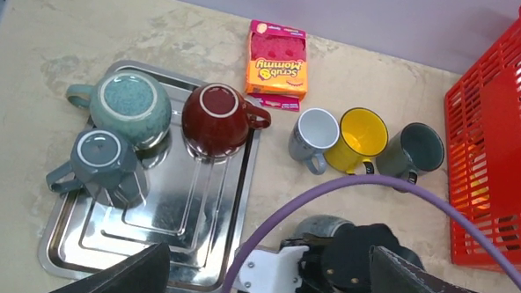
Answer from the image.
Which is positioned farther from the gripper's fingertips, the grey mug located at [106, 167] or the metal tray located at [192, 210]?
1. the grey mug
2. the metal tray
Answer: 2
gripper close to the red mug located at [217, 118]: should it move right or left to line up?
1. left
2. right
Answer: 1
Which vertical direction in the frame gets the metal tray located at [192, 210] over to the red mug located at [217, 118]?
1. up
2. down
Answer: 1
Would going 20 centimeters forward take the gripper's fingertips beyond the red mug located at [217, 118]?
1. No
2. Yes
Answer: 1
